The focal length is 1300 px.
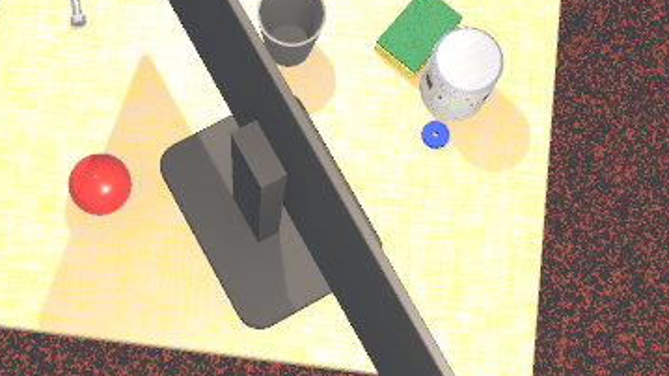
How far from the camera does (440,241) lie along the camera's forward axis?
1389 mm

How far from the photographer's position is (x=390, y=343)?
1055 mm

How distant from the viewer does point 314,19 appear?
137.7 cm

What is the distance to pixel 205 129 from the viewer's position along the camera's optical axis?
138.8 cm

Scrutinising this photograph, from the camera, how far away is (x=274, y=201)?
3.924 ft

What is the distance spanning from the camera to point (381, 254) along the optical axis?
92.3 centimetres

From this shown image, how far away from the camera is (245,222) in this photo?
1.369m

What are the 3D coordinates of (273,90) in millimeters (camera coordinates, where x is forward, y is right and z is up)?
(967, -46, 73)

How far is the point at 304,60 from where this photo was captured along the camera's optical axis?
1422 millimetres
